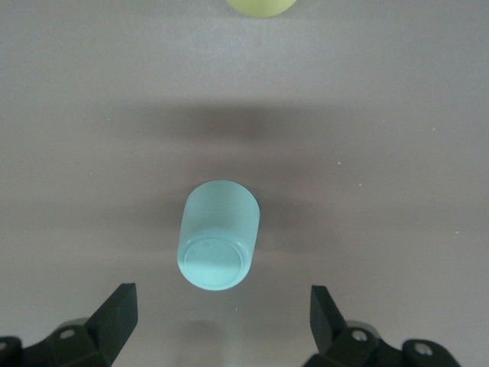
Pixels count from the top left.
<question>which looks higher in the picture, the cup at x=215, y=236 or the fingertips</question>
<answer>The cup at x=215, y=236</answer>
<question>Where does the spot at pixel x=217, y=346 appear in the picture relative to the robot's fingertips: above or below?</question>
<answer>Below</answer>
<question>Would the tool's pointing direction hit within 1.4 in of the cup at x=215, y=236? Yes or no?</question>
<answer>Yes</answer>
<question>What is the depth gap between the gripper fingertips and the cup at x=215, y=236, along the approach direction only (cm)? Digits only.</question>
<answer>5.5</answer>
